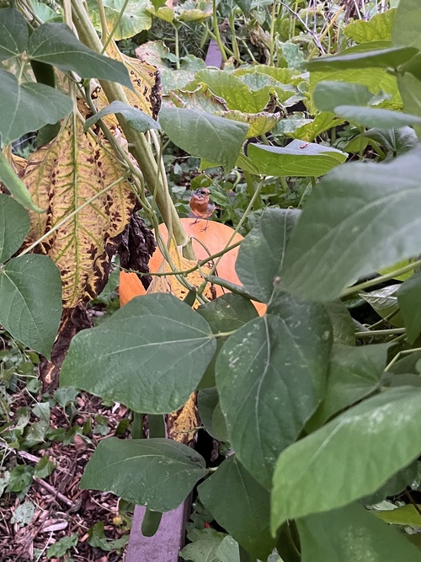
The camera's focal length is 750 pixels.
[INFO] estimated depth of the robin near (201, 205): 185.0 cm
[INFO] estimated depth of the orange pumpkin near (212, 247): 168.4 cm
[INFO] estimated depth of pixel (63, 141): 122.0 cm
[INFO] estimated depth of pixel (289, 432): 77.6 cm
